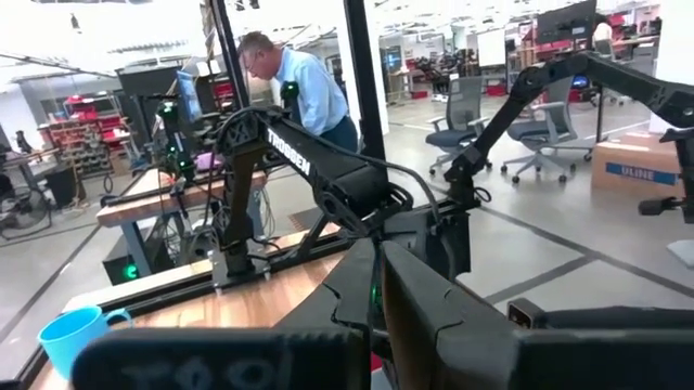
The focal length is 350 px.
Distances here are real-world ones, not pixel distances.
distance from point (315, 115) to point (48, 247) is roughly 13 ft
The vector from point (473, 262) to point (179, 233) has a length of 7 ft.
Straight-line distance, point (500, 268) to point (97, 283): 10 ft.
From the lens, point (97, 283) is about 9 ft away.
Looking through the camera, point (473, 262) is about 7 ft away.
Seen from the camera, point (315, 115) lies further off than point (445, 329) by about 6 ft.
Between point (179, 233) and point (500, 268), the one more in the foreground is point (500, 268).
